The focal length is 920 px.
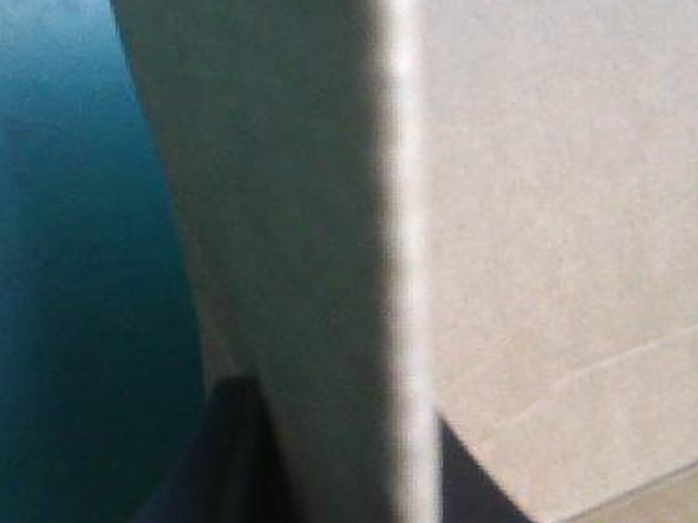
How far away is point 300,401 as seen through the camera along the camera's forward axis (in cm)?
8.3

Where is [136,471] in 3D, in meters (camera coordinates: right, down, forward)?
(-0.047, 0.047, 0.207)

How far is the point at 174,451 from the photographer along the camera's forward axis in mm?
212

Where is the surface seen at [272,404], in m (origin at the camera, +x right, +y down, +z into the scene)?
(-0.008, 0.015, 0.096)

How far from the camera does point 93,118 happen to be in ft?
0.684

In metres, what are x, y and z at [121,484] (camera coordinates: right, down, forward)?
(-0.050, 0.049, 0.206)

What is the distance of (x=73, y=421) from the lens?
201 millimetres

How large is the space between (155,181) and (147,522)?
140 millimetres

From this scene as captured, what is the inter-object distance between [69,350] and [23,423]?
0.018 metres

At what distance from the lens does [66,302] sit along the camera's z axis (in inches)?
7.96

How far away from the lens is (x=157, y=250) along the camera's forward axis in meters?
0.214

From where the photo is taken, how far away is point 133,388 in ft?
0.684

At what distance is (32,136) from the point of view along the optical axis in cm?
20.1

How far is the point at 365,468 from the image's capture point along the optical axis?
7.2cm
